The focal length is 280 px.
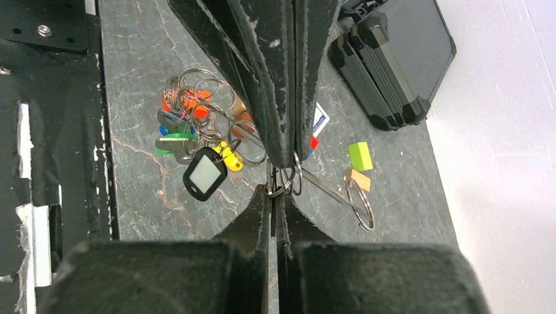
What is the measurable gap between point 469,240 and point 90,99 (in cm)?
80.6

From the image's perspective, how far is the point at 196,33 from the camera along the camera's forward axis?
0.106m

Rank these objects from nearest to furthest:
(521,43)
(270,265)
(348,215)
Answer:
(270,265)
(348,215)
(521,43)

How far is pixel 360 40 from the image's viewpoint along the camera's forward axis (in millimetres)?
477

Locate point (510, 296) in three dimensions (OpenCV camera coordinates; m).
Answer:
(0.515, 0.306, 0.620)

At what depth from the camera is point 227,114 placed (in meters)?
0.383

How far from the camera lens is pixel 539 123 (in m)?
0.572

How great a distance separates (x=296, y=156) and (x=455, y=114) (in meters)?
0.738

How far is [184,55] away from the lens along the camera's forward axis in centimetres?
36.8

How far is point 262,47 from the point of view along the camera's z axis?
0.238 ft

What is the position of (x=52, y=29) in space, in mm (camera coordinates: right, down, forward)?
(-225, -129, 282)

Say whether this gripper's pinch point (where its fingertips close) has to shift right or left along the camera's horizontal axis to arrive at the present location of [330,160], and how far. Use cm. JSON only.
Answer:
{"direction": "right", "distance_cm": 9.3}

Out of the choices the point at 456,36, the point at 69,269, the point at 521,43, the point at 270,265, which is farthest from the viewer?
the point at 456,36

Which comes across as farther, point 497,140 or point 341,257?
point 497,140

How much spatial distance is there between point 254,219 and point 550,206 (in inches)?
28.83

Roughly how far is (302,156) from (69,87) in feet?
0.957

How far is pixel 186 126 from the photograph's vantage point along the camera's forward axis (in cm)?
34.0

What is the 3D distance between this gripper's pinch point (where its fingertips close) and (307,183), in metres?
0.294

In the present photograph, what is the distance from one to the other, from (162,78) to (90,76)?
75mm

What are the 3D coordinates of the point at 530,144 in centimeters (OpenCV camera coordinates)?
(52.9, -2.9, 58.5)

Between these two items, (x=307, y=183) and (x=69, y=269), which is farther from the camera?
(x=307, y=183)

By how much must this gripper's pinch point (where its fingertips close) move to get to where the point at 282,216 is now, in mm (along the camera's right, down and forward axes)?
(4, 4, -49)

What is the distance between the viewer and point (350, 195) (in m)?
0.489

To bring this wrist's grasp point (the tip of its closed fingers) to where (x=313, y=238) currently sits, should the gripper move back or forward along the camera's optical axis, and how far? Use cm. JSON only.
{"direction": "back", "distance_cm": 7.0}

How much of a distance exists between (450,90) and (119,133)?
0.734 meters

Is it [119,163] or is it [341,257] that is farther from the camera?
[119,163]

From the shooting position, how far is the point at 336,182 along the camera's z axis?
1.565ft
